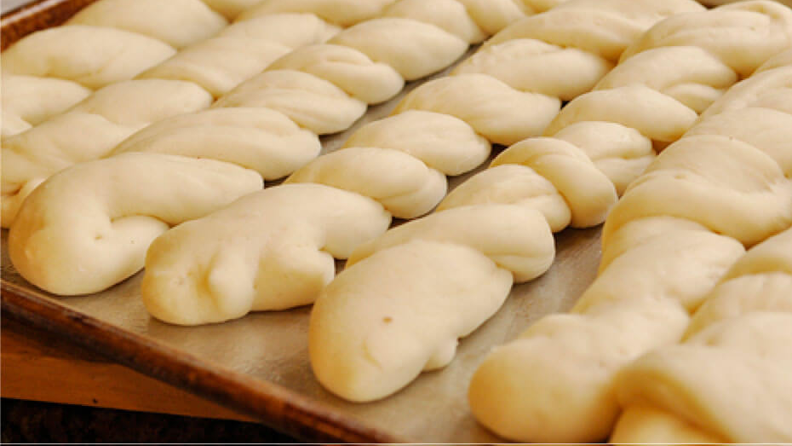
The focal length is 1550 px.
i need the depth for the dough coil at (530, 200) Close to 48.8 cm.
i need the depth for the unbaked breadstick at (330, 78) Close to 57.2 cm.
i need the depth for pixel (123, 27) Close to 61.3 cm.
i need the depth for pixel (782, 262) Close to 43.4 cm.
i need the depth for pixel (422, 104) Close to 54.6 cm.
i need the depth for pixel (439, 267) Close to 45.5 cm.
